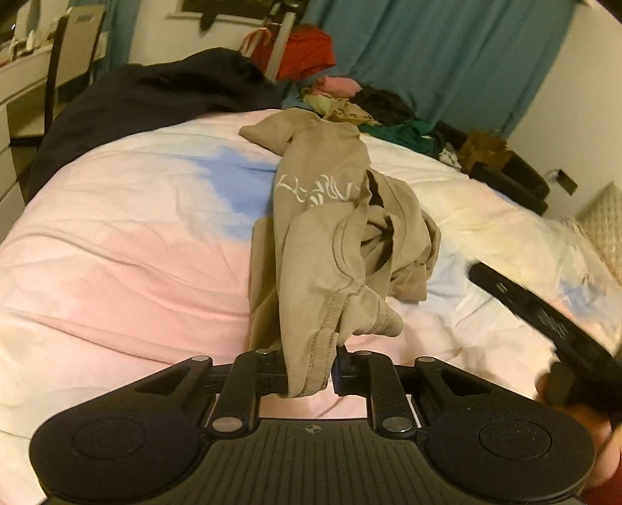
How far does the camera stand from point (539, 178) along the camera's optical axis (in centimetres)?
130.5

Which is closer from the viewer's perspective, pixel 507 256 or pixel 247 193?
pixel 247 193

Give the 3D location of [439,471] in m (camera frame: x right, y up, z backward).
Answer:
(0.025, -0.041, -0.044)

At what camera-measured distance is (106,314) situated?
209mm

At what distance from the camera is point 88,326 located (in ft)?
0.624

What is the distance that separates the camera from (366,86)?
134.6cm

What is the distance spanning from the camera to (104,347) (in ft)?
0.625

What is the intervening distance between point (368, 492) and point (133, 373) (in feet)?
0.721

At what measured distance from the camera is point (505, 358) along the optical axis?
0.336 metres

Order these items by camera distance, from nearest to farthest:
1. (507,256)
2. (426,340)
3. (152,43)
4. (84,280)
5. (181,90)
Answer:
1. (84,280)
2. (426,340)
3. (181,90)
4. (507,256)
5. (152,43)

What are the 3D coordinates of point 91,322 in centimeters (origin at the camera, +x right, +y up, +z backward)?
(-19.3, -4.7, -19.6)

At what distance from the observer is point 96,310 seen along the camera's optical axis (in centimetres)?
20.5

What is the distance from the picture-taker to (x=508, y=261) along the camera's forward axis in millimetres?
542

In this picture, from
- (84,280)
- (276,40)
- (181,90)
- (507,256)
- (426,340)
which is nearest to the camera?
(84,280)

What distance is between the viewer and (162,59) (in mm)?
1272

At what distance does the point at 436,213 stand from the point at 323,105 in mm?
969

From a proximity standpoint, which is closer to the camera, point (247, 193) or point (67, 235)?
point (67, 235)

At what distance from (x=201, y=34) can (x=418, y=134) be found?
1.387 m

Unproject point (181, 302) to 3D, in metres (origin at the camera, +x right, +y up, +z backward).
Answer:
(-0.125, -0.032, -0.255)

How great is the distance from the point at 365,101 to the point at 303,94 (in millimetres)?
323

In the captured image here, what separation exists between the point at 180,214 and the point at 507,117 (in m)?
2.257

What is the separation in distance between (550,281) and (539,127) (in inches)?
63.52

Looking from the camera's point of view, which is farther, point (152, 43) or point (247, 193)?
point (152, 43)
